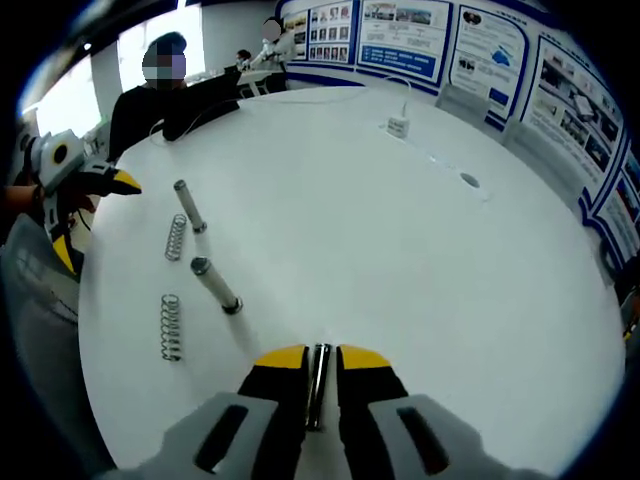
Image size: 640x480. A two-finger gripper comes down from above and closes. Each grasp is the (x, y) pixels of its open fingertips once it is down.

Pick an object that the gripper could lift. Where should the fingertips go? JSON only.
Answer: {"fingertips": [[185, 223], [194, 196]]}

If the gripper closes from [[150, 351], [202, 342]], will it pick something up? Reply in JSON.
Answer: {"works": false, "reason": "slips"}

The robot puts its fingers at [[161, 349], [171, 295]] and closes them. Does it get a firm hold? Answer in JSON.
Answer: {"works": false, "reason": "slips"}

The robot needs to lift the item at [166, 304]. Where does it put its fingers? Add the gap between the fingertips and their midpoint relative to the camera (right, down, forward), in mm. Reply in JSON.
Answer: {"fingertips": [[154, 321], [179, 323]], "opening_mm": 29, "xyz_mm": [-126, 60, 126]}

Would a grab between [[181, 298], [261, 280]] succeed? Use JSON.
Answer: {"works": true}

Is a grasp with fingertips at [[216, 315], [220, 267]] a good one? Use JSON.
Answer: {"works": true}

